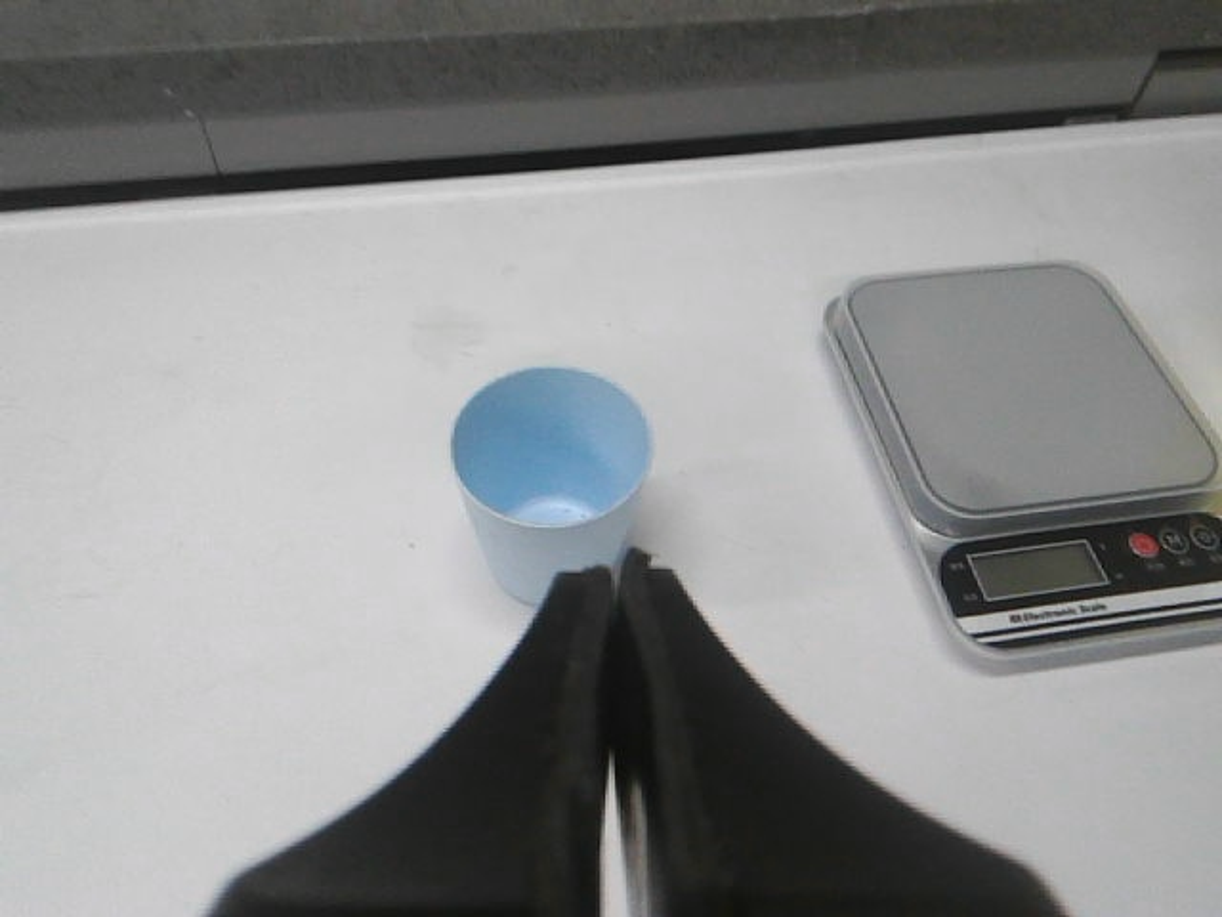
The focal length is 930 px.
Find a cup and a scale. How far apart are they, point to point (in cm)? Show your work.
Cup: at (548, 447), depth ≈ 40.5 cm
Scale: at (1051, 459), depth ≈ 40.8 cm
Gap in the image plane ≈ 21.7 cm
Depth gap = 40.8 - 40.5 = 0.3 cm
Total distance = sqrt(gap in the image plane^2 + depth gap^2) = sqrt(21.7^2 + 0.3^2) = 21.7 cm
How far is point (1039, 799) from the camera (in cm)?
35.5
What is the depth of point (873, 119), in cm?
60.4
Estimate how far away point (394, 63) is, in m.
0.501
